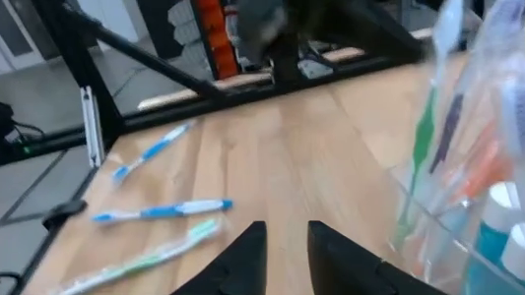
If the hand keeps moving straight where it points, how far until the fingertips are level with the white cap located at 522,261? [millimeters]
The white cap located at 522,261: 30 mm.
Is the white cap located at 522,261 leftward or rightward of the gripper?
I'd say right.
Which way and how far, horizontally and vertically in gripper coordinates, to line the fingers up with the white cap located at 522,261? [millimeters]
Go 115 mm to the right and 33 mm down.
